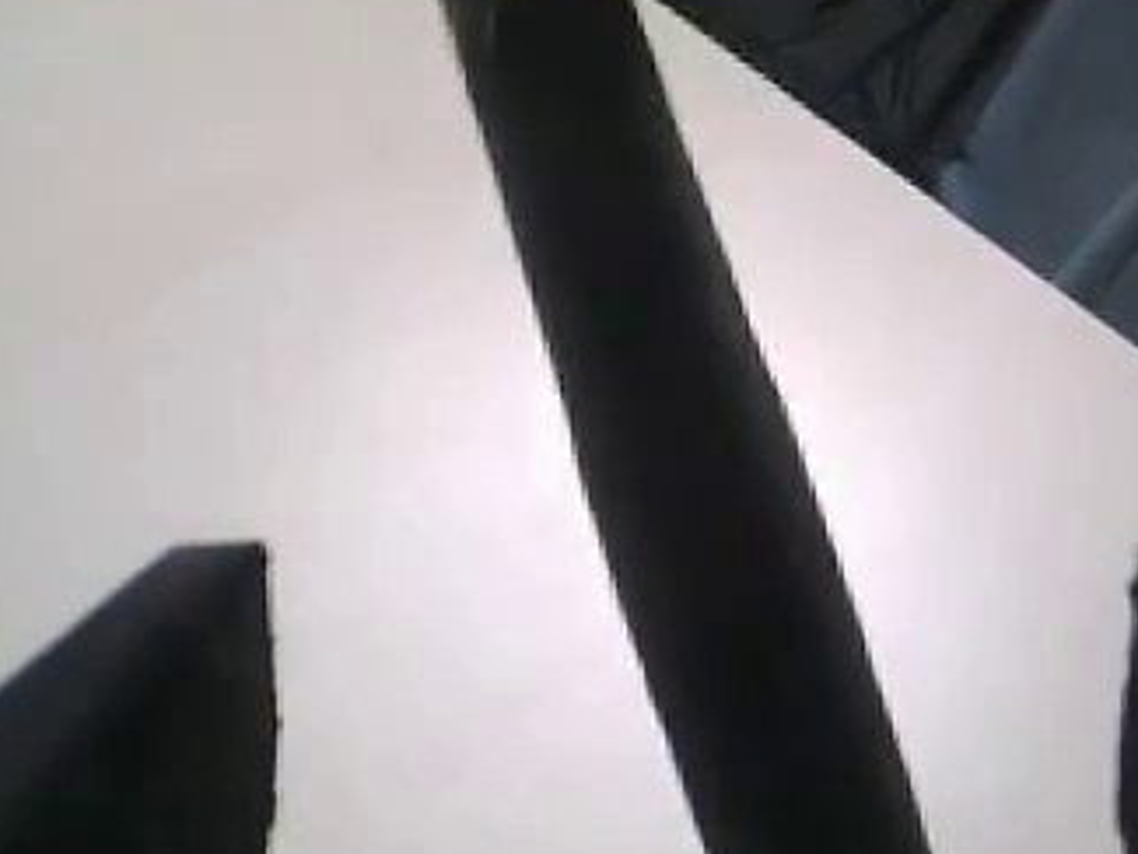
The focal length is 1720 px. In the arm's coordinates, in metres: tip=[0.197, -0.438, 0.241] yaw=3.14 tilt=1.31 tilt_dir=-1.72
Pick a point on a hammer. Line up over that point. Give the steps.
Hammer: pixel (670, 425)
Spot straight below the gripper: below the image
Error right in the image ≈ -0.018 m
Error up in the image ≈ -0.008 m (as if seen from straight overhead; perspective puts the point's pixel above the landing spot)
Image right, in the arm's axes = (cos(yaw), sin(yaw)) = (cos(3.14), sin(3.14)) = (-1.000, 0.002)
Image up, in the arm's axes = (-sin(yaw), cos(yaw)) = (-0.002, -1.000)
Move = error right × image right + error up × image up = -0.018 × (-1.000, 0.002) + (-0.008) × (-0.002, -1.000) = (0.018, 0.008) m
Goal = tip + move = (0.197, -0.438) + (0.018, 0.008) = (0.215, -0.430) m
Length of the move = √(0.018² + 0.008²) = 0.01970 m
Lined up to begin with (within 0.02 m)? 0.01970 < 0.02, so yes
